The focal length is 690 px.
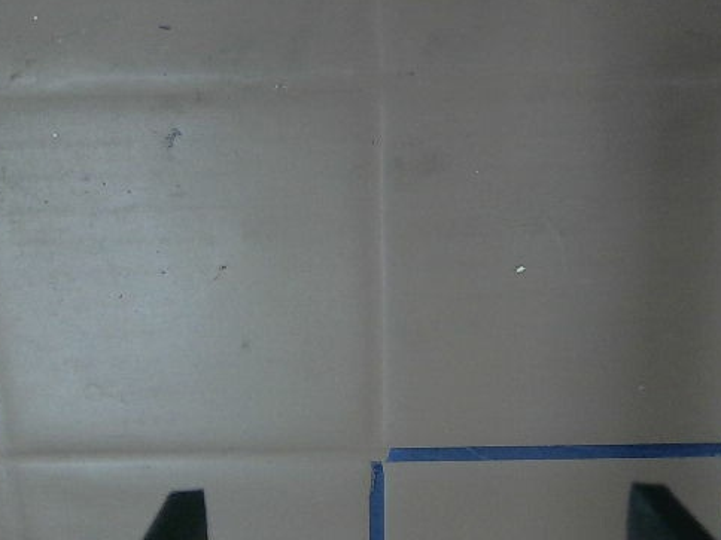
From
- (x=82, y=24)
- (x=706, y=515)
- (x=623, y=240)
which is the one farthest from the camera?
(x=706, y=515)

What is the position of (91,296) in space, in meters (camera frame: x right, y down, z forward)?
(-0.163, 0.016, 0.420)

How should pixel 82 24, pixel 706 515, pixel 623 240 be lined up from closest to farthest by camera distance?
pixel 82 24 < pixel 623 240 < pixel 706 515

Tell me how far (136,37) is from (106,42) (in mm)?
17

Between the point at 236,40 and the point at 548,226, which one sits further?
the point at 548,226

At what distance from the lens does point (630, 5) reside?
37.8 cm

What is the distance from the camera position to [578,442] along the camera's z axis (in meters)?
0.442

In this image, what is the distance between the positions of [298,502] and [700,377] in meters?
0.267

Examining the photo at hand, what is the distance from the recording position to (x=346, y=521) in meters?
0.457

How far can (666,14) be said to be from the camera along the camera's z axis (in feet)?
1.244

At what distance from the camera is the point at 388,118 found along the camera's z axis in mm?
394

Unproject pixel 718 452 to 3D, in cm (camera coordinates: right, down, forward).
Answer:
(22.9, 11.7, 44.4)

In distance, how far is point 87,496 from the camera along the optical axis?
0.454 metres

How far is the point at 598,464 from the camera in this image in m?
0.446

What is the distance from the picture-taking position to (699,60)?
385 millimetres

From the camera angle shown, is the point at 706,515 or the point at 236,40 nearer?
the point at 236,40

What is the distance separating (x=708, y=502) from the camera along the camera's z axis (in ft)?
1.483

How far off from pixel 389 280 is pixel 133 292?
155 millimetres

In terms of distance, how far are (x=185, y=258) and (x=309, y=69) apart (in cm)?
13.3

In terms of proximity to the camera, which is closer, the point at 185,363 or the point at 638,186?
the point at 638,186

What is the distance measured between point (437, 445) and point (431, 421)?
0.017 metres

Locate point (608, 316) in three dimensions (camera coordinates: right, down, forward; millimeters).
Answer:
(151, 28, 422)

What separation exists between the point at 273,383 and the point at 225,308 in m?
0.056
